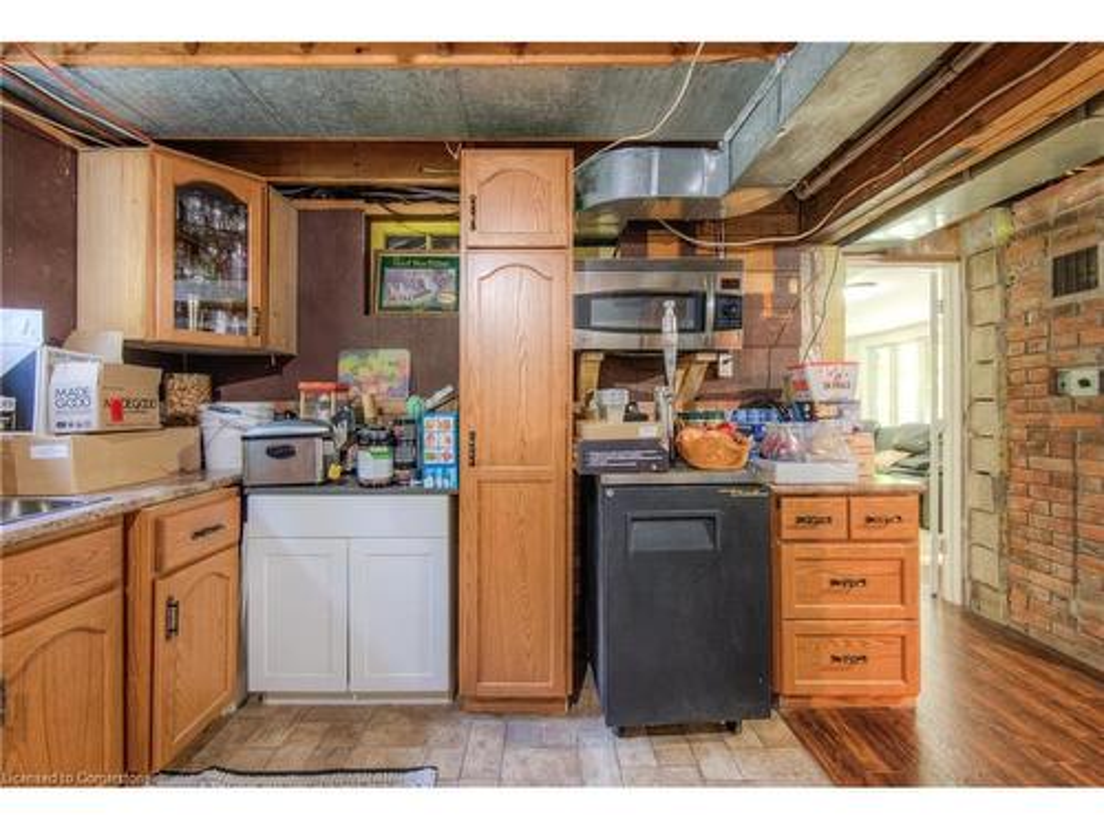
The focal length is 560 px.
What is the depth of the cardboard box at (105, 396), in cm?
182.0
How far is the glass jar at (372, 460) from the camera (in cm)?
217.0
